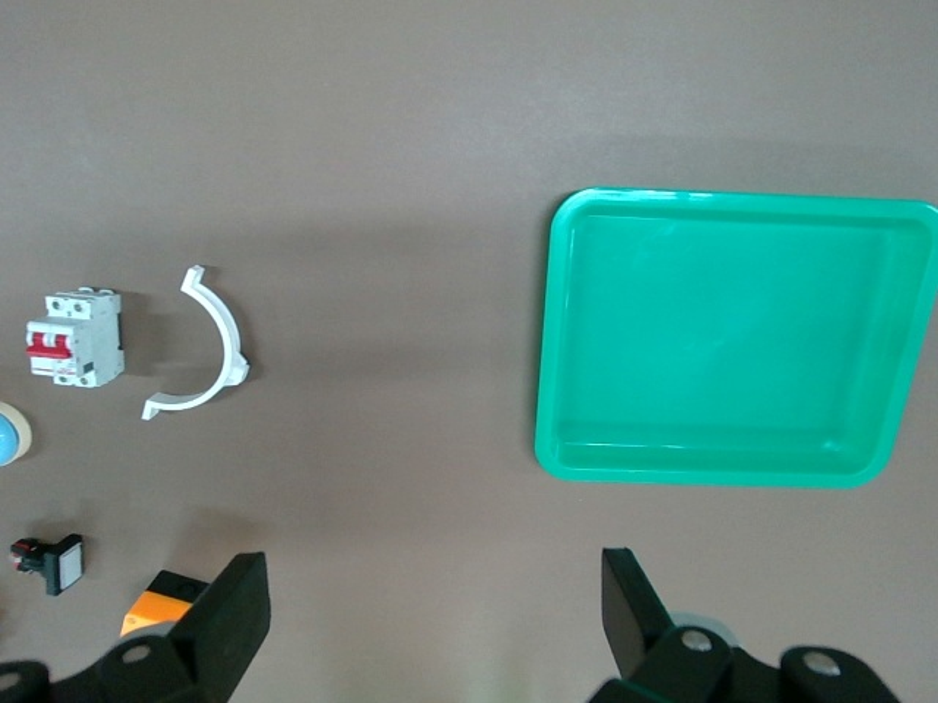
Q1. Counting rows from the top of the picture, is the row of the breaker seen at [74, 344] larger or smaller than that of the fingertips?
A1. Smaller.

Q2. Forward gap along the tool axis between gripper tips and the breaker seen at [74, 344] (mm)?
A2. 293 millimetres.

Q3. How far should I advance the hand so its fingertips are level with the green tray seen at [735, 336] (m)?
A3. 0.356 metres.

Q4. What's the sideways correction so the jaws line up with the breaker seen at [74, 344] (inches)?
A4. Left by 12.0 inches.

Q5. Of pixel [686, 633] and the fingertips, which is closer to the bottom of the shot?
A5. Pixel [686, 633].

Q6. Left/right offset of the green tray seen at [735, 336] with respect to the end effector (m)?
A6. Right by 0.254 metres.

